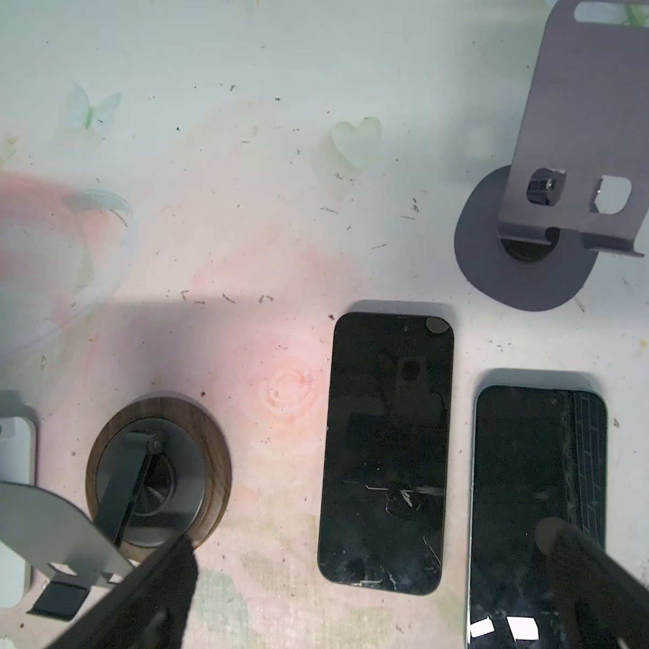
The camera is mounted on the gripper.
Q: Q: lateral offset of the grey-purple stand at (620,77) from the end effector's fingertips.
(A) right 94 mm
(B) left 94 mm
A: A
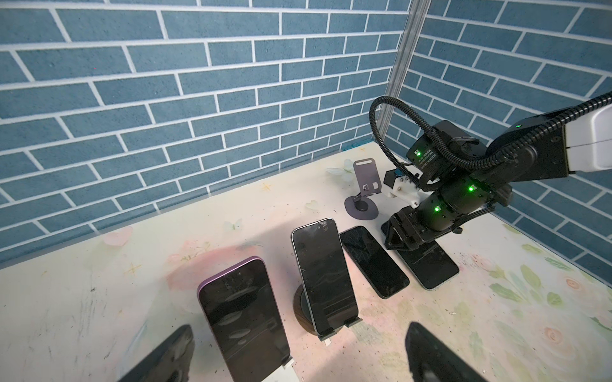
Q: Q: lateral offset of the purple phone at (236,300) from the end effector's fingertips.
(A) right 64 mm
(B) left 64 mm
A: B
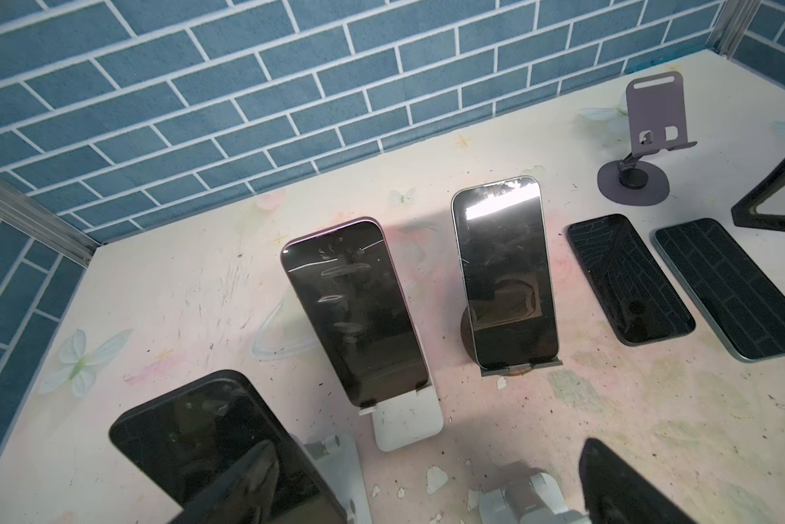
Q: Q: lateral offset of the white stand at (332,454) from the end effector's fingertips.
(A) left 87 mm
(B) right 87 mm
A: A
